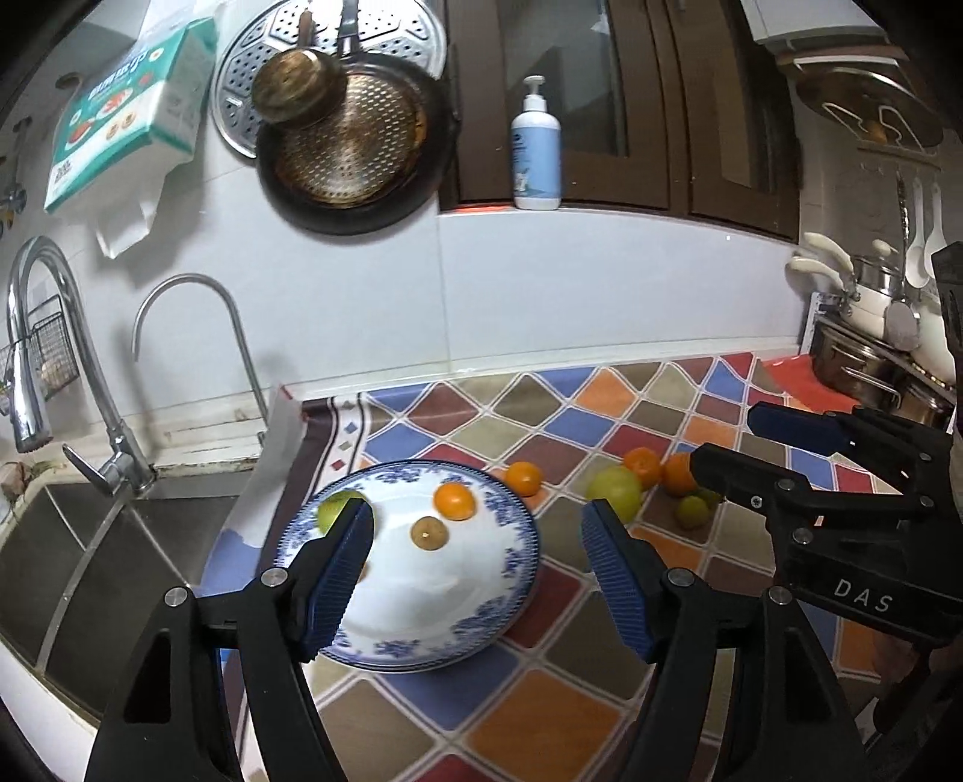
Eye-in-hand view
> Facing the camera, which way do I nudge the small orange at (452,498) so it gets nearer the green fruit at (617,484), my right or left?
left
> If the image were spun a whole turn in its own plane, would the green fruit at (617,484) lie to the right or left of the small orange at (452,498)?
right
